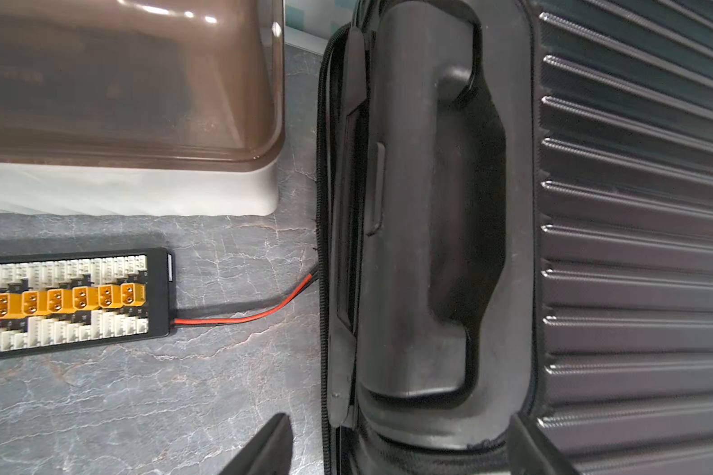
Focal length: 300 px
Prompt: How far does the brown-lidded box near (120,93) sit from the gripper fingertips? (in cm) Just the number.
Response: 15.5

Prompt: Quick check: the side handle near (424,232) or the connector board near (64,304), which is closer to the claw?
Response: side handle

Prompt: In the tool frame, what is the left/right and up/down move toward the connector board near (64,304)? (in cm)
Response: left 23.2; down 3.1

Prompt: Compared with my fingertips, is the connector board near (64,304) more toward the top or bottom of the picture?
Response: top

